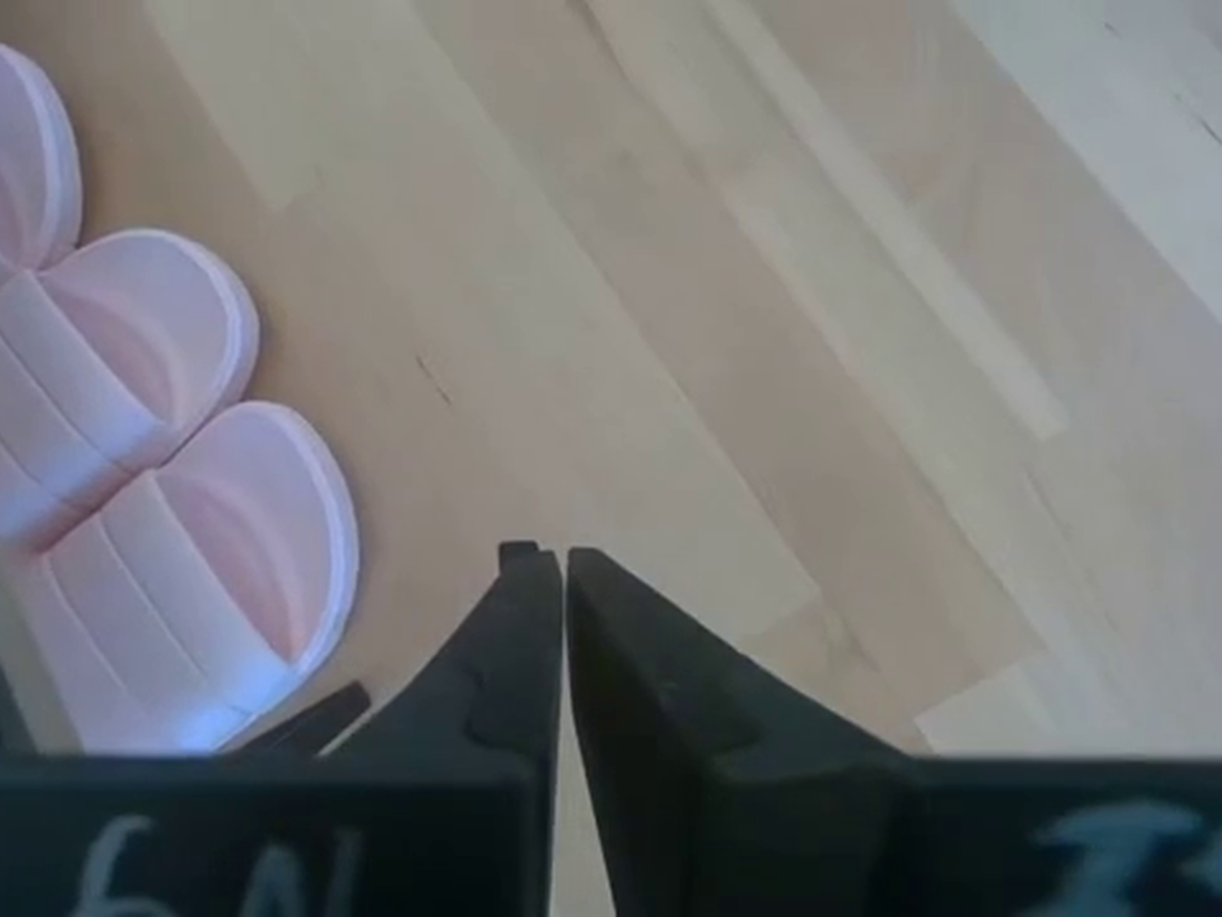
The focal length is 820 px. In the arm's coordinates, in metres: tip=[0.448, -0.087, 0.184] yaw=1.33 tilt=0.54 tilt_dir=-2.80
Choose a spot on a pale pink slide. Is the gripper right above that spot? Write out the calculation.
Pale pink slide: at (82, 370)
Spot straight below the gripper: (690, 549)
Gap right in the image ≈ -0.235 m
Gap up in the image ≈ 0.071 m
Image right, in the arm's axes = (cos(yaw), sin(yaw)) = (cos(1.33), sin(1.33)) = (0.238, 0.971)
Image up, in the arm's axes = (-sin(yaw), cos(yaw)) = (-0.971, 0.238)
Move = gap right * image right + gap up * image up = -0.235 * (0.238, 0.971) + 0.071 * (-0.971, 0.238) = (-0.125, -0.211) m
Goal = tip + move = (0.448, -0.087) + (-0.125, -0.211) = (0.323, -0.298) m
Distance to move = sqrt((-0.125)^2 + (-0.211)^2) = 0.245 m
Lined up (within 0.02 m)? 0.245 >= 0.02, so no
